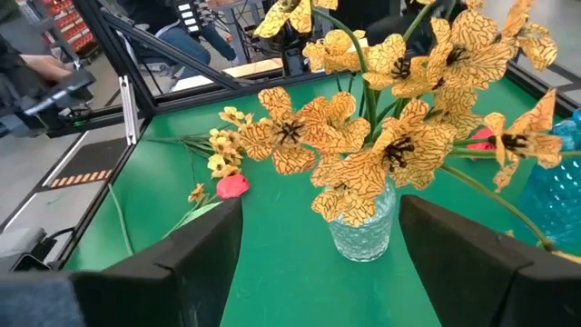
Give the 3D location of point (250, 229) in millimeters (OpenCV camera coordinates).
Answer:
(-51, 91, 389)

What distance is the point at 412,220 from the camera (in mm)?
95

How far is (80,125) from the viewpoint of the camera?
2.410ft

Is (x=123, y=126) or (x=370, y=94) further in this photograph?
(x=123, y=126)

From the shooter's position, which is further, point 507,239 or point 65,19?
point 65,19

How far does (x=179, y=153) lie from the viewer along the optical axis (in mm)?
563

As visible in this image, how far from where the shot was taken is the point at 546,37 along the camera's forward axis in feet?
0.369

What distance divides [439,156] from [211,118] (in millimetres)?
585

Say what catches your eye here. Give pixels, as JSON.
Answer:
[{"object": "clear glass vase", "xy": [363, 231]}]

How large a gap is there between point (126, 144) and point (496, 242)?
69.6 cm

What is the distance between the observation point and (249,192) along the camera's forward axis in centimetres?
44.1

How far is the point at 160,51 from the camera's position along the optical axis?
622 millimetres

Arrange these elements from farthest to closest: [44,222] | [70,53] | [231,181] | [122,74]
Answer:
[70,53], [44,222], [122,74], [231,181]

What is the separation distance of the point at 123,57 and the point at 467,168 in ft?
2.225

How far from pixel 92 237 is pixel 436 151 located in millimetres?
504

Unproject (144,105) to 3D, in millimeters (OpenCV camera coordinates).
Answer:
(-342, -129, 696)

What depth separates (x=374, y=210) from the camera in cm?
13.0

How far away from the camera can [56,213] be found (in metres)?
1.908
